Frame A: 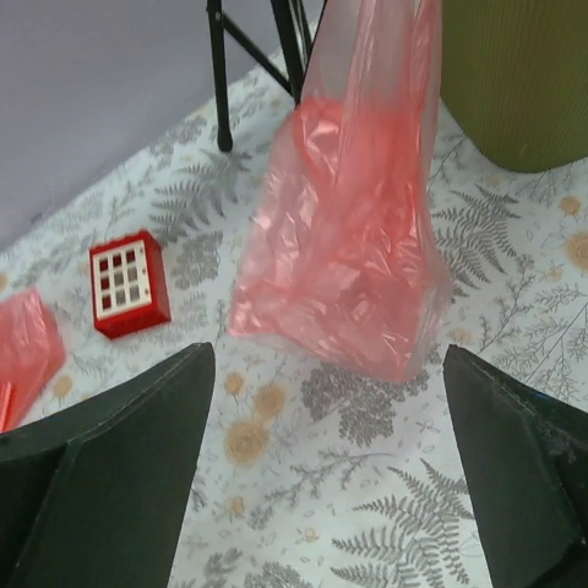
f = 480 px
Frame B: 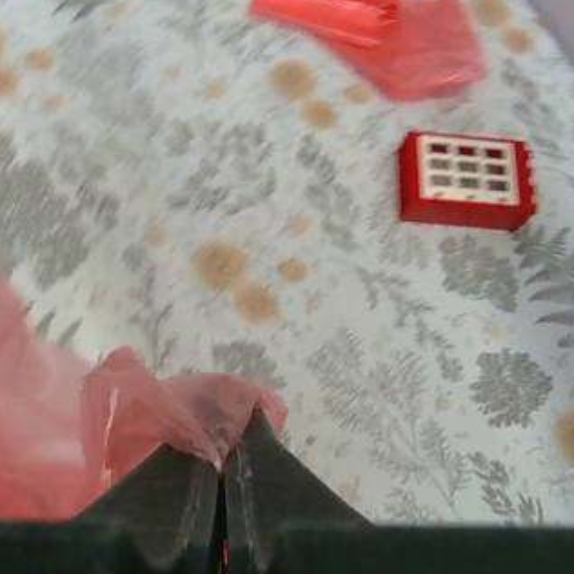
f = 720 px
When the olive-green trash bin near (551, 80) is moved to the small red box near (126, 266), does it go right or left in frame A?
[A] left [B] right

A

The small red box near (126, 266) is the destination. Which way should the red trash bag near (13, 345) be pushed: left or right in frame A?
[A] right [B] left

A

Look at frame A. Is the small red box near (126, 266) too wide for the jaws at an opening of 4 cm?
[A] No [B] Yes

B

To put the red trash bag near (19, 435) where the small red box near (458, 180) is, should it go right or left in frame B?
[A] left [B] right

B

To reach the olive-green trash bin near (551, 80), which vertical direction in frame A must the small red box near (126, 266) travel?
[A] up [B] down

A

